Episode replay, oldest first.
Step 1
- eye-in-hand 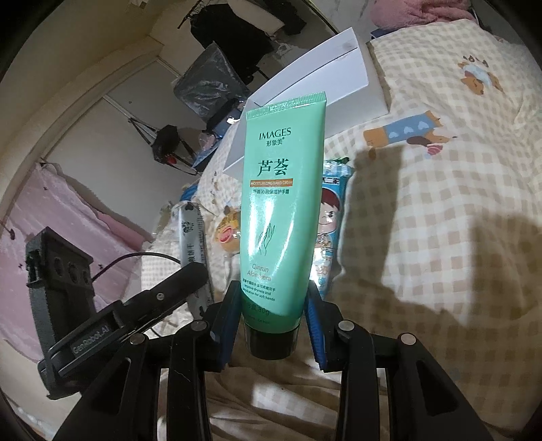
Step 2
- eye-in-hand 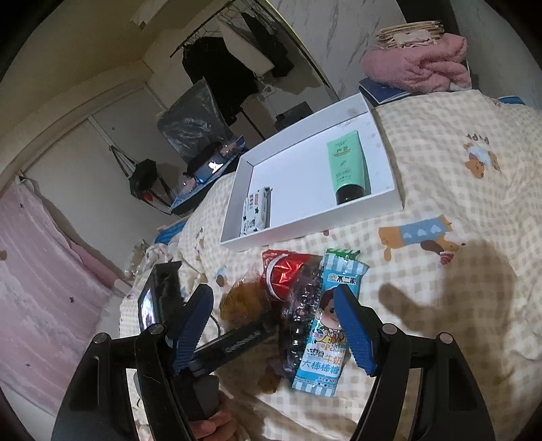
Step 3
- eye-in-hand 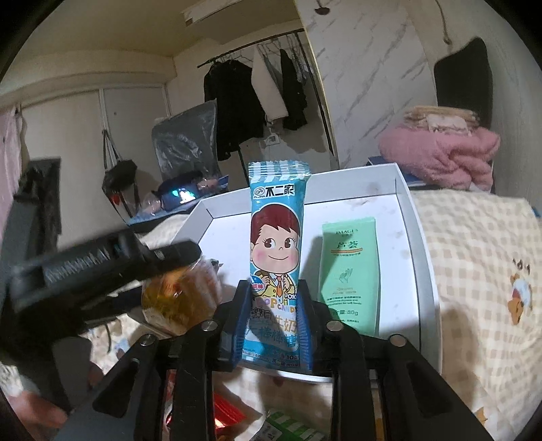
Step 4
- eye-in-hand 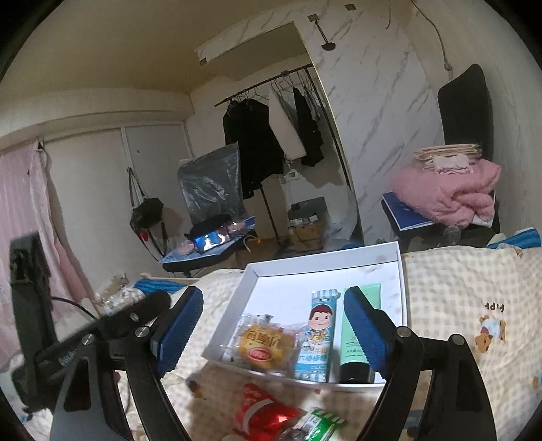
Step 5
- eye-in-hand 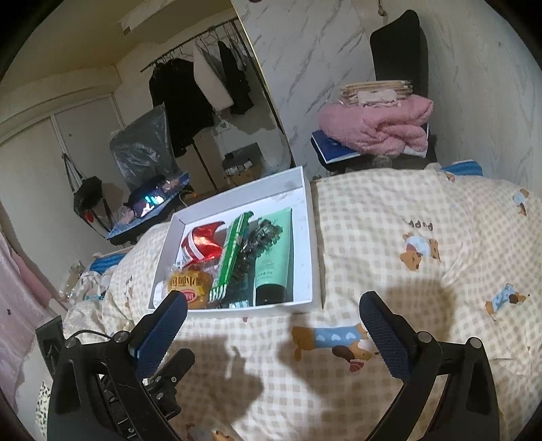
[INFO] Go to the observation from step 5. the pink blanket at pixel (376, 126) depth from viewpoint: 45.9 centimetres
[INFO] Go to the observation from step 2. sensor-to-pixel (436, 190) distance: 16.3 centimetres
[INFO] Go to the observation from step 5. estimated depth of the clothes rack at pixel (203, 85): 102.6 centimetres
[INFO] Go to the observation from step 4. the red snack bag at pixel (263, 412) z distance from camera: 15.9 centimetres
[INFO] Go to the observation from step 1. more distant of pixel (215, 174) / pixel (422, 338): pixel (215, 174)
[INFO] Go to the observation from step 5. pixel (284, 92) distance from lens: 100.4 centimetres
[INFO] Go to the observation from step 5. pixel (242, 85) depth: 111.3 centimetres
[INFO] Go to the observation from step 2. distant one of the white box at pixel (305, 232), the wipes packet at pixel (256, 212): the wipes packet
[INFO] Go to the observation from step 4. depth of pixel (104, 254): 115.3 centimetres
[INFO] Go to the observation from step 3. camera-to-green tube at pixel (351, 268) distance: 14.0 centimetres
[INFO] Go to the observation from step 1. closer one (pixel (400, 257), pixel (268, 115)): pixel (268, 115)
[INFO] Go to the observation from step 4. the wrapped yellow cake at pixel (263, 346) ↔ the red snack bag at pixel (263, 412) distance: 8.1 centimetres
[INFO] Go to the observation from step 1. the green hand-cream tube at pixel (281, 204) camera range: 9.2 centimetres
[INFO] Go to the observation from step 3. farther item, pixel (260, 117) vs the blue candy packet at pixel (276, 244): pixel (260, 117)
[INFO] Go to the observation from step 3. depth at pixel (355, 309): 10.7 centimetres
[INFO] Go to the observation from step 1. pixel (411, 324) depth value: 10.4 centimetres
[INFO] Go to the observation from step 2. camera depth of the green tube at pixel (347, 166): 22.6 centimetres
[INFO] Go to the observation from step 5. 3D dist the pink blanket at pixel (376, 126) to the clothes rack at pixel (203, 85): 111.4 centimetres
